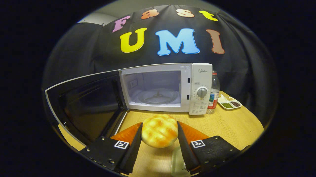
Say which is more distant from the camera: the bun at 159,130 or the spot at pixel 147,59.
The spot at pixel 147,59.
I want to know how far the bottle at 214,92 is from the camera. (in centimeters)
28.1cm.
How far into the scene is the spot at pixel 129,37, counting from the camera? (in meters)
0.572m.
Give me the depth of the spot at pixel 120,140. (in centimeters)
7.5cm.
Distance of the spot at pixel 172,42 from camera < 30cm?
No.
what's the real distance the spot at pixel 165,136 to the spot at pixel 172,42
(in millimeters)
676mm.
